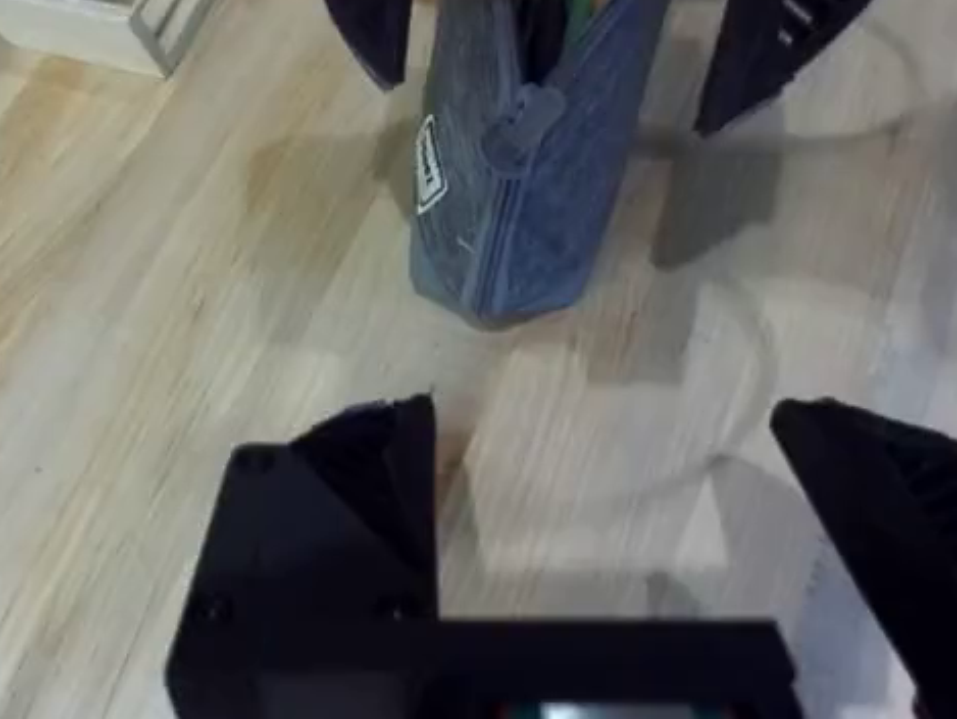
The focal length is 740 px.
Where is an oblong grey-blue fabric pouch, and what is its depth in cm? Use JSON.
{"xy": [521, 144], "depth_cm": 25.3}
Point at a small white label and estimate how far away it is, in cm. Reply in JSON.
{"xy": [431, 180], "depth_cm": 30.3}
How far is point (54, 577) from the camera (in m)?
0.32
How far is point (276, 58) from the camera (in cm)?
39.9
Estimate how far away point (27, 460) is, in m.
0.34
